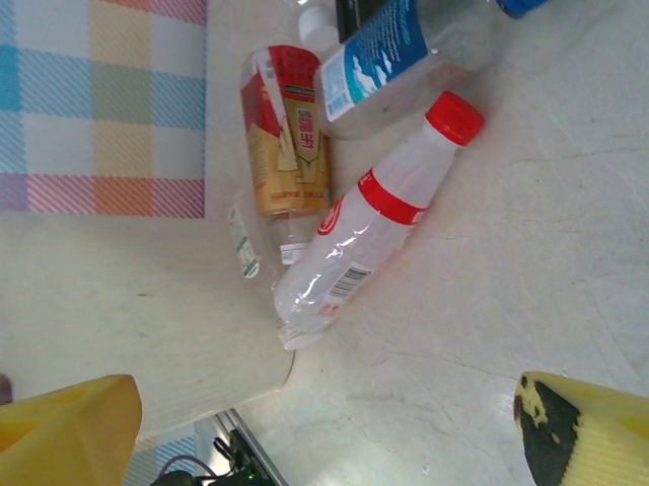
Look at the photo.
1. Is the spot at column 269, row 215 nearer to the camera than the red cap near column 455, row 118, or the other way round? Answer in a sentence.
That's the red cap near column 455, row 118.
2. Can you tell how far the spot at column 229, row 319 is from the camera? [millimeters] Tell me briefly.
386 mm.
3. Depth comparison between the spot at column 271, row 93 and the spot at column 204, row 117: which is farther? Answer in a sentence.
I think the spot at column 204, row 117.
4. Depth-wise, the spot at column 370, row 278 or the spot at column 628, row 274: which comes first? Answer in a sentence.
The spot at column 628, row 274 is nearer the lens.
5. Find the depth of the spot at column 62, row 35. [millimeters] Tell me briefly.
Approximately 577 mm.
